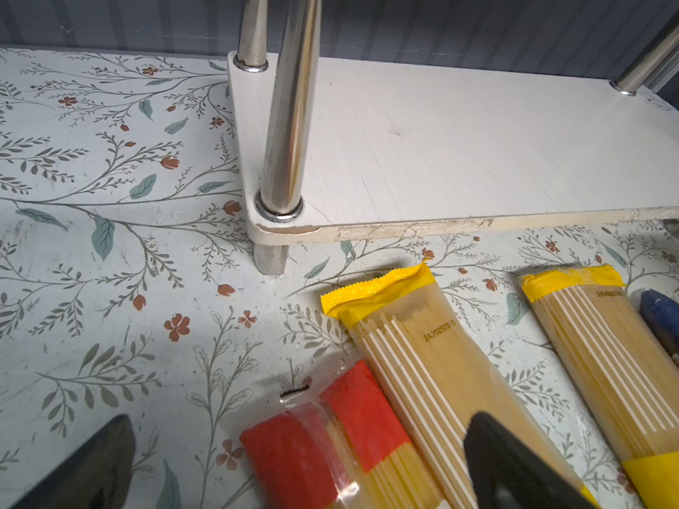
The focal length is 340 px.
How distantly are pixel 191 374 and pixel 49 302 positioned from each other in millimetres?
104

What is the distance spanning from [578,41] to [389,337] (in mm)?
664

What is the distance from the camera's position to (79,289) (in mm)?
208

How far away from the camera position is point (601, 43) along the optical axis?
0.633 m

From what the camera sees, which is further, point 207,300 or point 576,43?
point 576,43

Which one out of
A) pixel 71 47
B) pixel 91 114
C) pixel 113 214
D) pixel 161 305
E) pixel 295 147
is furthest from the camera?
pixel 71 47

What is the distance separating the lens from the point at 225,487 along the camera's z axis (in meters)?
0.177

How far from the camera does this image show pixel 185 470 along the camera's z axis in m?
0.175

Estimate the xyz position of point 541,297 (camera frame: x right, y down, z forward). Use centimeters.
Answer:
(15.8, 3.1, 29.2)

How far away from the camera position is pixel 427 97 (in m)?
0.328

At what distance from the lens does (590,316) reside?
27.9 cm

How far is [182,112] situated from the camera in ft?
1.072

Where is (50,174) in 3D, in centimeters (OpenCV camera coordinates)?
(-23.6, -6.1, 24.7)

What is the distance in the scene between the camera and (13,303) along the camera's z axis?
19.1cm

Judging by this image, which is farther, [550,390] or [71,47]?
[71,47]

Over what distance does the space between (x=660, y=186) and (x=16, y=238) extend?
0.525 m

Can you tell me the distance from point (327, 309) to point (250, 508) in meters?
0.112
